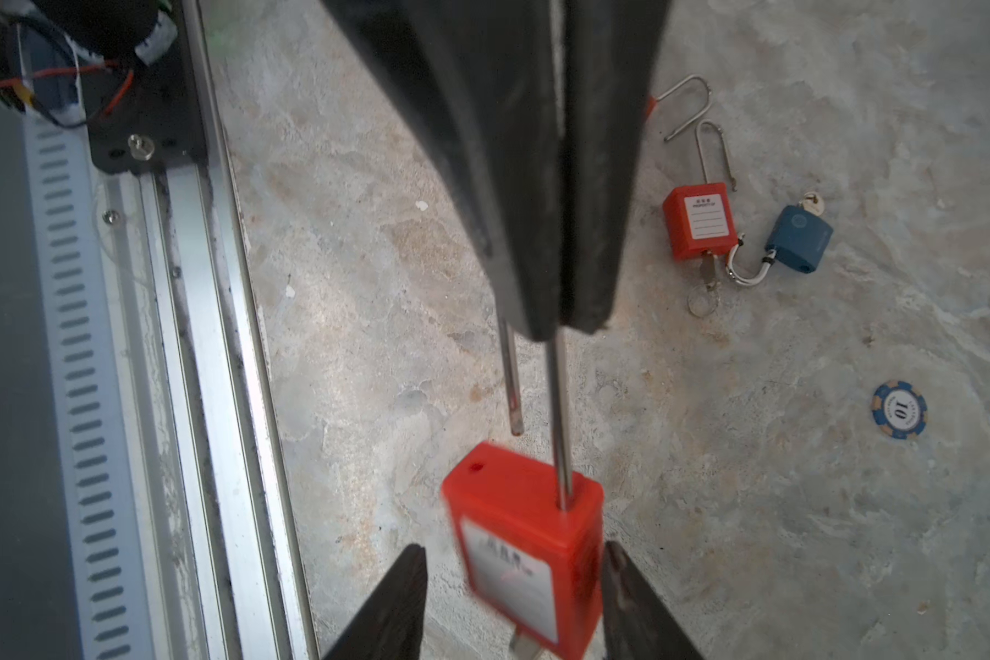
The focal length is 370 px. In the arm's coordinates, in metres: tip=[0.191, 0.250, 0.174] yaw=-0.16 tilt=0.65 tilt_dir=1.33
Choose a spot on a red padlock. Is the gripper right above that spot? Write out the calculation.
Red padlock: pixel (526, 538)
Going straight down, the gripper lands at: (499, 567)
Offset right in the picture ≈ 0.004 m
Offset up in the picture ≈ 0.011 m
Picture right, in the arm's axes = (cos(yaw), sin(yaw)) = (cos(-0.16), sin(-0.16)) = (0.987, -0.159)
Picture up, in the arm's axes = (-sin(yaw), cos(yaw)) = (0.159, 0.987)
Move = offset right * picture right + offset up * picture up = 0.004 * (0.987, -0.159) + 0.011 * (0.159, 0.987) = (0.006, 0.010) m
New position = tip + move = (0.191, 0.250) + (0.006, 0.010) = (0.197, 0.260) m
Length of the move = sqrt(0.006^2 + 0.010^2) = 0.012 m
Lined up (within 0.02 m)? 0.012 < 0.02, so yes
